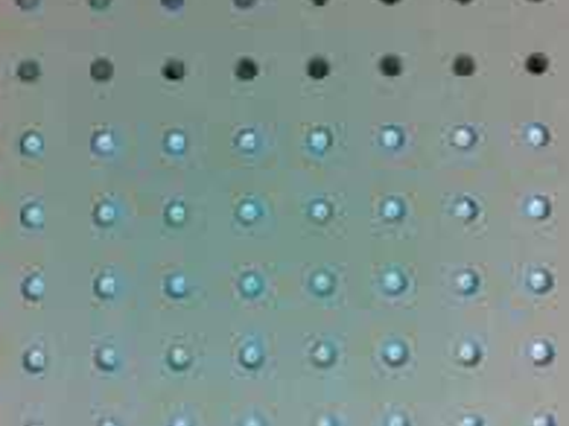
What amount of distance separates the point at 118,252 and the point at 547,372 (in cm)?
15.4

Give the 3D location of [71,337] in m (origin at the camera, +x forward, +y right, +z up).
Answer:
(0.305, -0.074, -0.043)

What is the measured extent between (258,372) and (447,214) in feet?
0.280

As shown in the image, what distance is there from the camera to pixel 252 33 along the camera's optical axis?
31.2cm

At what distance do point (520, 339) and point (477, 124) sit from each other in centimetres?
7.6

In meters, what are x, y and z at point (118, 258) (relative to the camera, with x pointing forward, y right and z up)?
(0.307, -0.058, -0.016)

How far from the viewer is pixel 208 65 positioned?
31.0 centimetres

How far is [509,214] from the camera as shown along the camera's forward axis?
31.6cm

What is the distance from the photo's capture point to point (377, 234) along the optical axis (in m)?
0.313

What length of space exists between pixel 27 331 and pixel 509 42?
0.636 feet

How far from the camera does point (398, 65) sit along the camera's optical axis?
31.7 cm

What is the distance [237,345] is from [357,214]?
0.062 m

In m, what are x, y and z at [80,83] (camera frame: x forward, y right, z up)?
(0.308, -0.071, 0.045)

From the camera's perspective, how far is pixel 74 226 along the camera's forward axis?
0.306m

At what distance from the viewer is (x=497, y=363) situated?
0.314 m

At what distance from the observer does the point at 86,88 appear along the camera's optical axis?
30.8 centimetres

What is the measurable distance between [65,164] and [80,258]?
0.107 ft

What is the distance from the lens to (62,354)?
0.305 m
